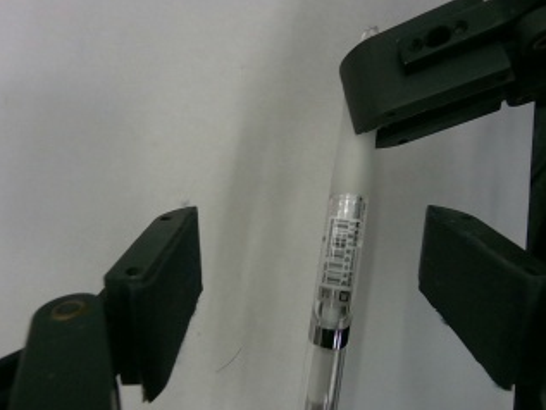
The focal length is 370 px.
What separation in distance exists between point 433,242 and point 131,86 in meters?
0.16

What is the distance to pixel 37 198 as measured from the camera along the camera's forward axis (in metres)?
0.17

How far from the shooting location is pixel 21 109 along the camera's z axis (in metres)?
0.18

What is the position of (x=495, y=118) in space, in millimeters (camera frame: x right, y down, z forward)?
(114, -45, 188)

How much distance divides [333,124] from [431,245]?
10.3cm

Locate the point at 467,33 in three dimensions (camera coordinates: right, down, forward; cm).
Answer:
(4.4, -3.9, 8.3)

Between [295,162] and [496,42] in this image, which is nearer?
[496,42]

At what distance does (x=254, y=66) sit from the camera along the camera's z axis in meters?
0.19

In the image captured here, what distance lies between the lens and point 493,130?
18.7cm

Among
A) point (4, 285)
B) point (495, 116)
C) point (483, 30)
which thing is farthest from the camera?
point (495, 116)

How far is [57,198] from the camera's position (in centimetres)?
17.5

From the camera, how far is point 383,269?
17.1 cm

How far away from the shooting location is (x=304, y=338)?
164mm

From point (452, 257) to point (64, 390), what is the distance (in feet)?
0.27

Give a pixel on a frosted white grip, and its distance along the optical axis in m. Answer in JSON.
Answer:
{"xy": [345, 231], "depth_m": 0.101}

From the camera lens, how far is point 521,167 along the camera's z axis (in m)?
0.18

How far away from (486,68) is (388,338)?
0.399ft

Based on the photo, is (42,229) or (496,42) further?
(42,229)
